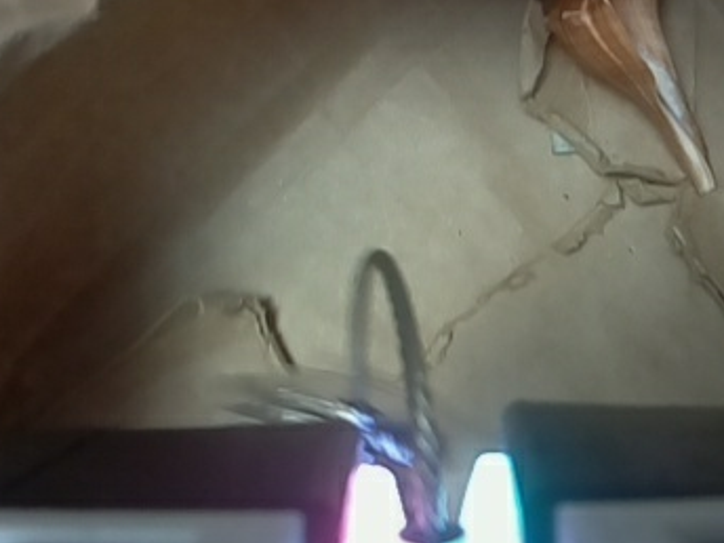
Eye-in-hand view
**Question:** Check which of the brown-orange pointed seashell at (619,28) and the silver keys at (392,342) is farther from the camera.
**Answer:** Between the silver keys at (392,342) and the brown-orange pointed seashell at (619,28), the one that lies farther from the camera is the silver keys.

**Question:** What's the z-distance of the surface at (310,339) from the camera?
**Answer:** From the lens, the surface at (310,339) is about 0.197 metres away.

**Question:** Does the camera see the surface at (123,91) from a shorter distance than the surface at (154,316)?
**Answer:** yes

**Question:** Give me the range from the camera to the surface at (539,125).
**Answer:** The z-distance from the camera to the surface at (539,125) is 0.188 metres.

**Question:** How distant is the silver keys at (392,342) from the surface at (123,91)?
**Answer:** A string stretched from the surface at (123,91) to the silver keys at (392,342) would measure 0.095 metres.

**Question:** From the camera, how far is the surface at (262,304)?
**Answer:** The surface at (262,304) has a depth from the camera of 0.198 metres.

**Question:** how far away is the surface at (558,154) from the camera in this shot
**Answer:** The surface at (558,154) appears at a camera distance of 0.187 metres.

